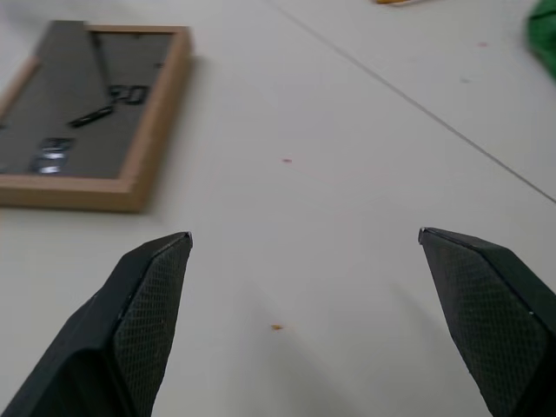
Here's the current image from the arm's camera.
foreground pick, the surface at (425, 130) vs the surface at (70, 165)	the surface at (70, 165)
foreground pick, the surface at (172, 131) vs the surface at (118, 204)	the surface at (118, 204)
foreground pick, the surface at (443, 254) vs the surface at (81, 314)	the surface at (81, 314)
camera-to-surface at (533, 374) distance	60 millimeters
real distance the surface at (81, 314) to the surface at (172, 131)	211 millimeters
